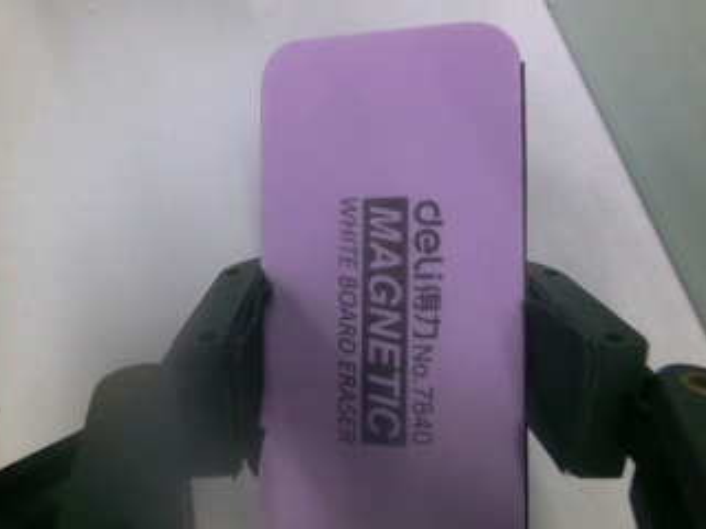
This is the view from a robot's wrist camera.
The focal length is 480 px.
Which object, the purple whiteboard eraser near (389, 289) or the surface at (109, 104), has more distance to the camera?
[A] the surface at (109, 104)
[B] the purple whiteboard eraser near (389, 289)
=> [A]
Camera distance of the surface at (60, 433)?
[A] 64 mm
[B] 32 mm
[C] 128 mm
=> [C]
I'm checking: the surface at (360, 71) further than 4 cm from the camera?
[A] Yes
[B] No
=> [A]
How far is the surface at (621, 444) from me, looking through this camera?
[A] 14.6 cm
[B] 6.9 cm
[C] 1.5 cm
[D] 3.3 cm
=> [B]
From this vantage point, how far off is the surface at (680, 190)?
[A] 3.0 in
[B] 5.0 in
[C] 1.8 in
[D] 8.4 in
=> [B]
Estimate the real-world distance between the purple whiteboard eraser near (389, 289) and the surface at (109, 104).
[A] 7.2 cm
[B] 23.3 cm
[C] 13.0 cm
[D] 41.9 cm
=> [C]
